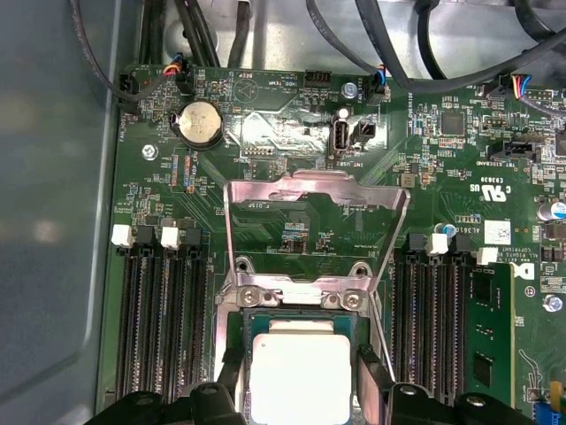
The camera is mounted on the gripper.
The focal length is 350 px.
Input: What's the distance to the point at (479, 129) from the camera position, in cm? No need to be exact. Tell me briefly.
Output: The point at (479, 129) is at a depth of 17 centimeters.
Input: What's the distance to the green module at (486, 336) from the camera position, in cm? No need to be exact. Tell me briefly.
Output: The green module at (486, 336) is at a depth of 15 centimeters.
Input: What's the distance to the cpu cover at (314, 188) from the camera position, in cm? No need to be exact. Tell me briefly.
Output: The cpu cover at (314, 188) is at a depth of 17 centimeters.
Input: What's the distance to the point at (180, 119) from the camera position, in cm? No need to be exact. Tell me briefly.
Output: The point at (180, 119) is at a depth of 16 centimeters.
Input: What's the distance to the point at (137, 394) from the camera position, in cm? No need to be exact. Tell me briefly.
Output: The point at (137, 394) is at a depth of 10 centimeters.
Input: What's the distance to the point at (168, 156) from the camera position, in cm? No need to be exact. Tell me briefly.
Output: The point at (168, 156) is at a depth of 17 centimeters.
